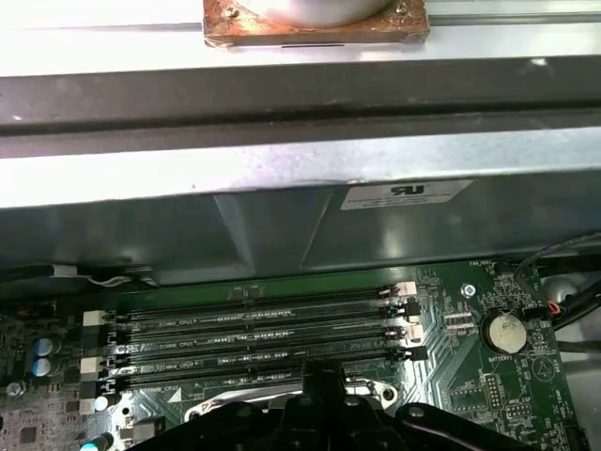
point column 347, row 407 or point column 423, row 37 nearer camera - Point column 347, row 407
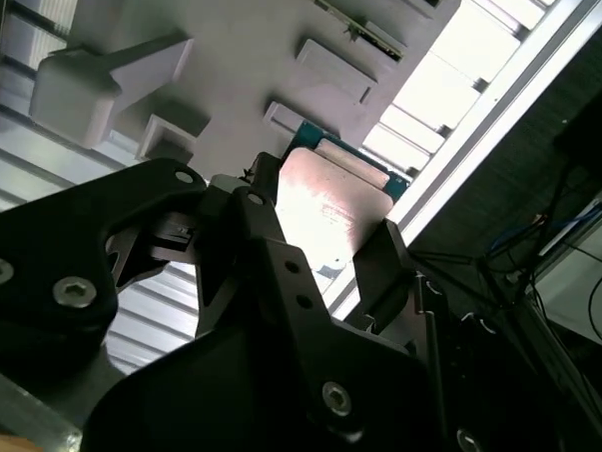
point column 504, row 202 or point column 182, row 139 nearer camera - Point column 182, row 139
